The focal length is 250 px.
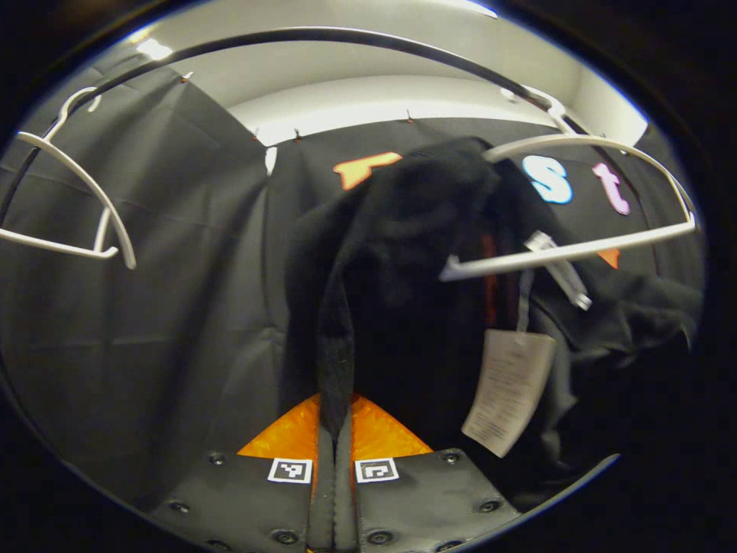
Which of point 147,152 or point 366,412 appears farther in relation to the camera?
point 147,152

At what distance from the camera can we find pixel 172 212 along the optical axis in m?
0.51

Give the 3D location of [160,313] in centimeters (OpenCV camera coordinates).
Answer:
(-53.6, 11.1, 46.1)

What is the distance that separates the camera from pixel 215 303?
2.131 ft

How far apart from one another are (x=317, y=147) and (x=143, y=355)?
1141 mm

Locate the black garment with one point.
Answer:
(382, 253)

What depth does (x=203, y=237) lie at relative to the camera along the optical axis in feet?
2.06

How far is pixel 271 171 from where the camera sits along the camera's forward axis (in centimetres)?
100.2

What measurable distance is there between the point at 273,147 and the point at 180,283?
931mm

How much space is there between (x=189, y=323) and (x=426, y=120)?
49.76 inches

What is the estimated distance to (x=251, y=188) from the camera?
0.87 meters

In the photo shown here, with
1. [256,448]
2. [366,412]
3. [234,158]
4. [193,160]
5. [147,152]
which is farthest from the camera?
[234,158]

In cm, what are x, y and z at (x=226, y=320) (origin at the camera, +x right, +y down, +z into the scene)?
(-45.0, 16.2, 68.0)

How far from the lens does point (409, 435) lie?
0.09 meters

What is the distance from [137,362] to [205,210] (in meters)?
0.57

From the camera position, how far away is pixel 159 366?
0.42 meters

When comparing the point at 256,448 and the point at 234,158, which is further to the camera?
the point at 234,158

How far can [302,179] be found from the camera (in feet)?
3.08
